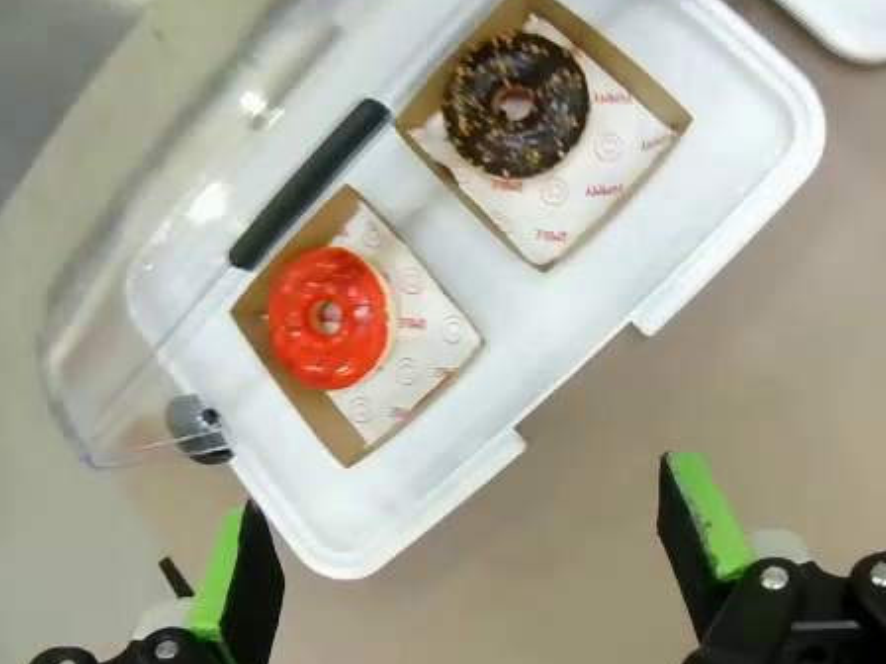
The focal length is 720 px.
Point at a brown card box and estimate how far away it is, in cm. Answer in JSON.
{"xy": [525, 0], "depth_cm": 43.5}
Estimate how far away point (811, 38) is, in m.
0.39
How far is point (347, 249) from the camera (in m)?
0.47
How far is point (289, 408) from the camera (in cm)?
50.6
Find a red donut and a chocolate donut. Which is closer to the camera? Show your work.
Red donut: at (331, 321), depth: about 47.6 cm
Chocolate donut: at (517, 74), depth: about 42.7 cm
Comparison: 42.7 < 47.6
Closer to the camera: chocolate donut
